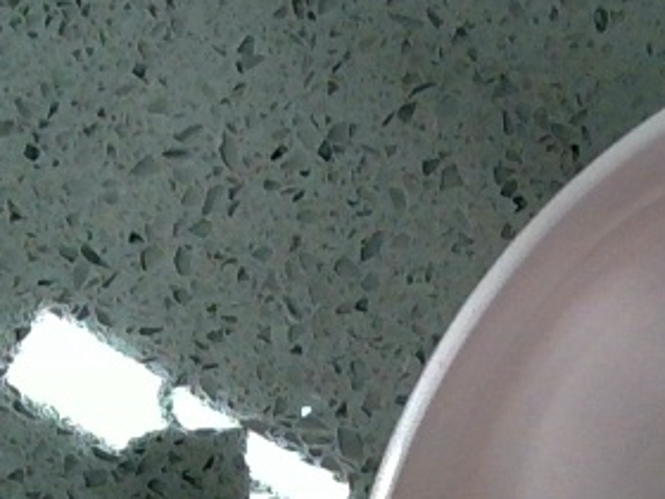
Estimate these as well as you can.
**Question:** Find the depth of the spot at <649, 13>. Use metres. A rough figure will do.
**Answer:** around 0.13 metres

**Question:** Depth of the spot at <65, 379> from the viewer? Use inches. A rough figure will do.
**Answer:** around 5 inches

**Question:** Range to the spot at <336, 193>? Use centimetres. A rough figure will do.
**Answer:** around 13 centimetres

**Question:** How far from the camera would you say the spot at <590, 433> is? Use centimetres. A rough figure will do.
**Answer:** around 12 centimetres

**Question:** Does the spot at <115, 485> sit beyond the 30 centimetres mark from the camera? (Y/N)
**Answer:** N

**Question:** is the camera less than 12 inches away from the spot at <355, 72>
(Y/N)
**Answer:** Y

